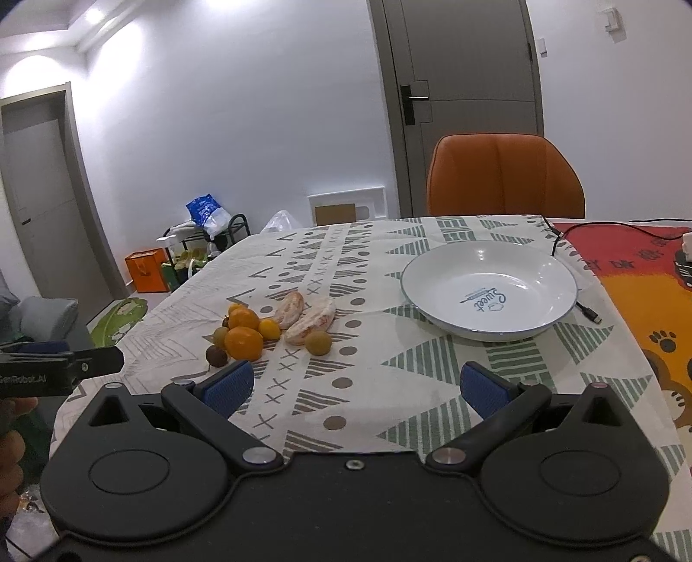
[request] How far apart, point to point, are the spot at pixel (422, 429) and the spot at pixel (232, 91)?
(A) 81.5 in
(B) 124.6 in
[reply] A
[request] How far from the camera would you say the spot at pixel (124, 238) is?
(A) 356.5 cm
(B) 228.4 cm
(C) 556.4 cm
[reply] B
